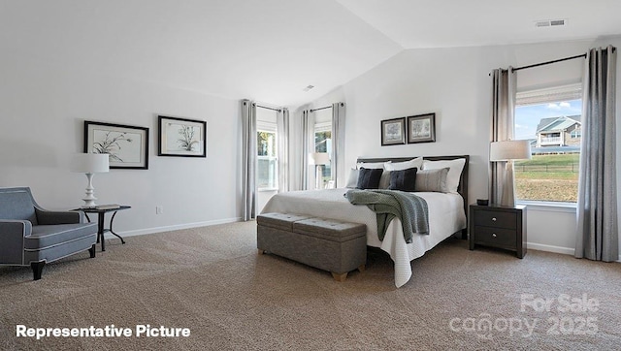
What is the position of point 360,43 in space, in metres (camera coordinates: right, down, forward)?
(0.79, -2.08, 4.68)

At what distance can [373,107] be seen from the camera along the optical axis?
18.6ft

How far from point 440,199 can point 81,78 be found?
5.13 meters

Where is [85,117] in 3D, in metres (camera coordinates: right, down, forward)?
(-3.21, -0.82, 4.25)

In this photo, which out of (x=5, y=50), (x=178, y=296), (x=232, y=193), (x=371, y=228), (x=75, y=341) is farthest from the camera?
(x=232, y=193)

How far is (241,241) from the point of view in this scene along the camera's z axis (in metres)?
4.31

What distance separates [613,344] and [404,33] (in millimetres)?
3977

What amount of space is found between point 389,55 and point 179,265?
15.3 ft

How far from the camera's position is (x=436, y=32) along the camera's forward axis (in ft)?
13.3

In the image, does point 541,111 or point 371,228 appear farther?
point 541,111

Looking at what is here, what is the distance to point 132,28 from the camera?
363 centimetres

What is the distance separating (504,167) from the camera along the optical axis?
4074 mm

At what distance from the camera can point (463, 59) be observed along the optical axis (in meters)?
4.55

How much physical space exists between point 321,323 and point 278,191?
196 inches

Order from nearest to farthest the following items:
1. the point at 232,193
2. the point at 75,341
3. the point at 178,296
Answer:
the point at 75,341, the point at 178,296, the point at 232,193

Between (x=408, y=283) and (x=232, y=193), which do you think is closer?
(x=408, y=283)

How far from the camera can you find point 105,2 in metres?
3.21

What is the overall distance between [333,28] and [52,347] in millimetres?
4340

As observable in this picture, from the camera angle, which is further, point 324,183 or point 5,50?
point 324,183

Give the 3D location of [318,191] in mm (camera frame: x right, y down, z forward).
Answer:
(117, 226, 4207)

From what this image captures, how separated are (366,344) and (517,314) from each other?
4.00 feet

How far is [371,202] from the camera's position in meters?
2.98

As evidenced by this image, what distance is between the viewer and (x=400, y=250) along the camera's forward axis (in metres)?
2.68
